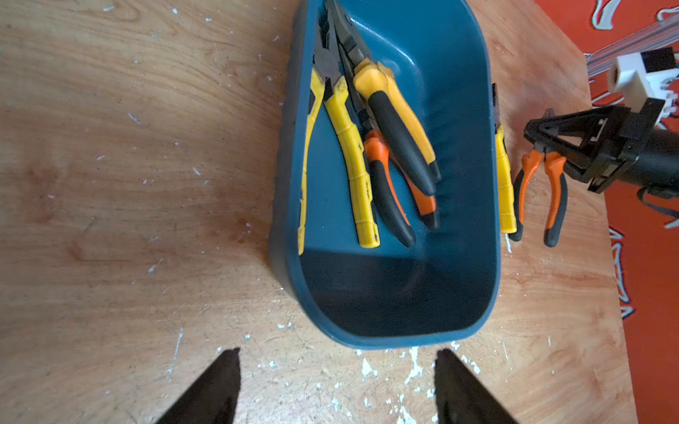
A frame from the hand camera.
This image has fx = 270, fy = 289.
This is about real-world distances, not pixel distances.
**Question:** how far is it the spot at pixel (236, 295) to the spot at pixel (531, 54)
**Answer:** 56.2 cm

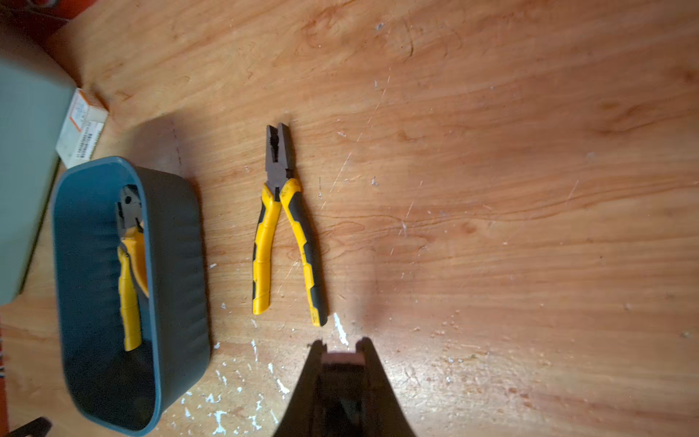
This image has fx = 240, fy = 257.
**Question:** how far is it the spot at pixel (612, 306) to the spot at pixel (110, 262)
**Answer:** 50.5 cm

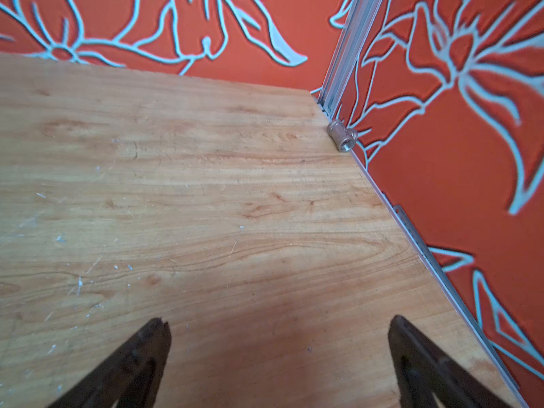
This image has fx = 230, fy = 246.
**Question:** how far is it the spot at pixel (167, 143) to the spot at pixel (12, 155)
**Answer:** 13.1 cm

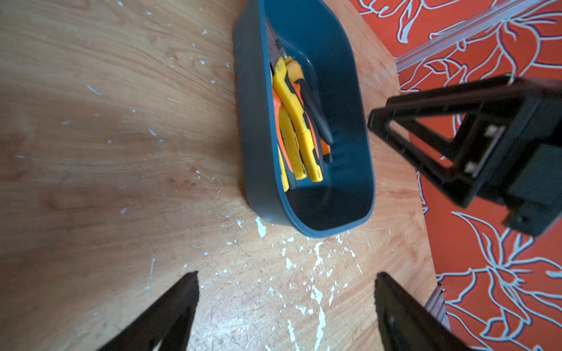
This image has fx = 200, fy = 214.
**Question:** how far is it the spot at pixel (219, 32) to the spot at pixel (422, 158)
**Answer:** 21.7 cm

